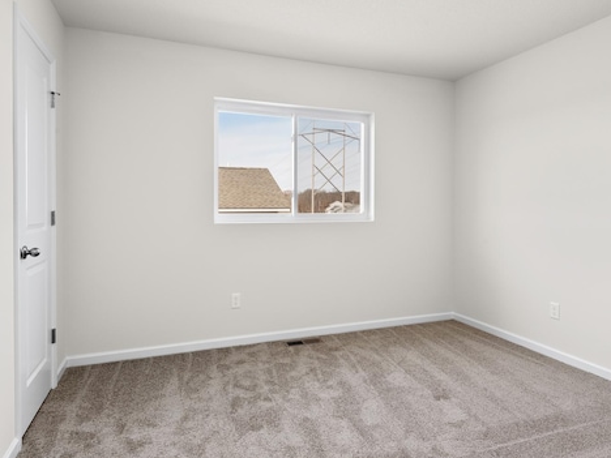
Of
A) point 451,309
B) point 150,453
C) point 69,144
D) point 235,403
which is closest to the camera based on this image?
point 150,453

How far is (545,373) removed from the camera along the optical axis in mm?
2903

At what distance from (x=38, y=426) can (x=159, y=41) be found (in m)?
2.73

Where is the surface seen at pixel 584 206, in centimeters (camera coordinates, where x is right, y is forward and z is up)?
(206, 293, 17)

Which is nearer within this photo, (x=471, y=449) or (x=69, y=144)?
(x=471, y=449)

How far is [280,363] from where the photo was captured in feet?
10.2

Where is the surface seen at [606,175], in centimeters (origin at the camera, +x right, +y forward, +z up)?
(211, 277, 38)

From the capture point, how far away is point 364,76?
3815 millimetres

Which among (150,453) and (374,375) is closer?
(150,453)

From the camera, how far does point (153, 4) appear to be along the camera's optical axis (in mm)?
2592

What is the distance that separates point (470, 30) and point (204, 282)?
288cm

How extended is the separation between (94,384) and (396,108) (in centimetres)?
345

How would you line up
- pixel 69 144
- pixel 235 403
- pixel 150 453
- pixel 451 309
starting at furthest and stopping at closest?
pixel 451 309 → pixel 69 144 → pixel 235 403 → pixel 150 453

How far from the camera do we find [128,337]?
3.19 m

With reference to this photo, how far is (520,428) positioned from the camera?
219cm

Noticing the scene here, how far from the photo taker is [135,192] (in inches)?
124

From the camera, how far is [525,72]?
3348mm

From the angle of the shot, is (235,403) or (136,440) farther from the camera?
(235,403)

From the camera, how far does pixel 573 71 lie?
296 cm

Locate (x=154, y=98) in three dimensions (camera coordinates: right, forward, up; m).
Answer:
(-1.19, 3.15, 1.04)

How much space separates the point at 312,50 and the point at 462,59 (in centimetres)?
138

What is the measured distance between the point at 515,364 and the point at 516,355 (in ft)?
0.70

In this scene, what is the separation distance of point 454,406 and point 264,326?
5.60ft
